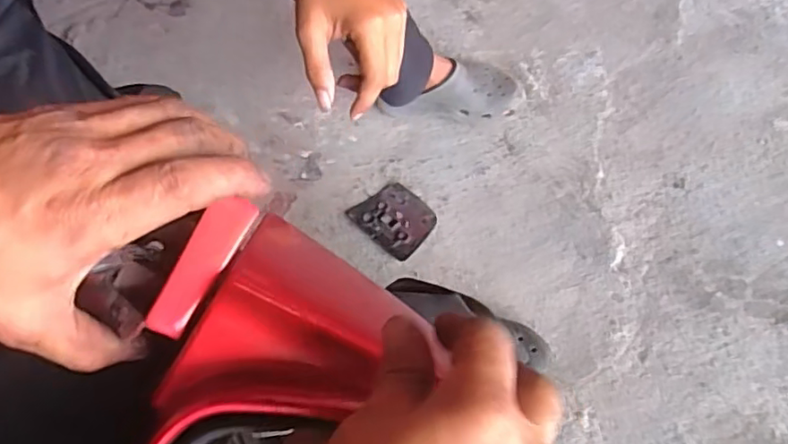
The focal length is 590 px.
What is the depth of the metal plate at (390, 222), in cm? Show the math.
Edges: (351, 206), (409, 257)
Real span ~ 12.5 cm
Span in the image = sqrt((409 - 351)**2 + (257 - 206)**2) = 77 px
Depth = focal length * real span / span in the image = 590 * 12.5 / 77 = 95.8 cm
